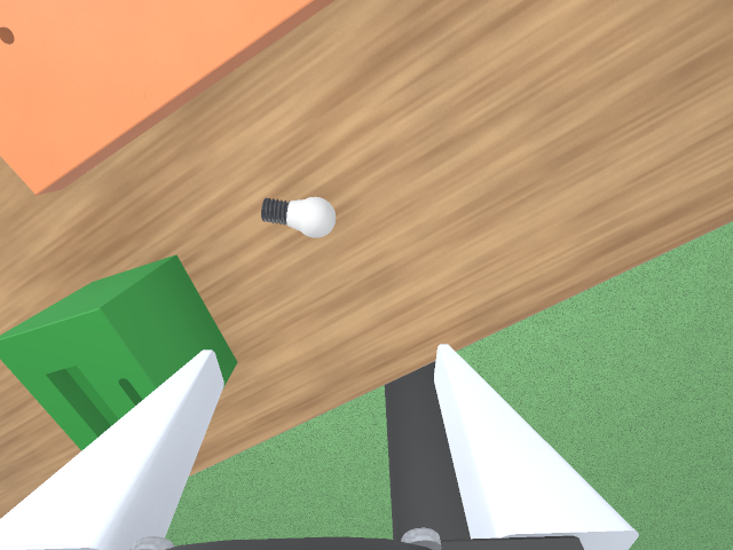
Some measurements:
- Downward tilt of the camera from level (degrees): 67 deg
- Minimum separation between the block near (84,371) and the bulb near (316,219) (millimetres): 56 mm
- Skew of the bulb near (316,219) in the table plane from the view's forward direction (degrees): 82 deg
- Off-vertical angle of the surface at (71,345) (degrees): 90 deg
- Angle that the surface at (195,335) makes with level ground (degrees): 90 deg
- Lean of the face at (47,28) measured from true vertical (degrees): 90 deg
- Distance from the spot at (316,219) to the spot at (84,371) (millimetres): 116 mm
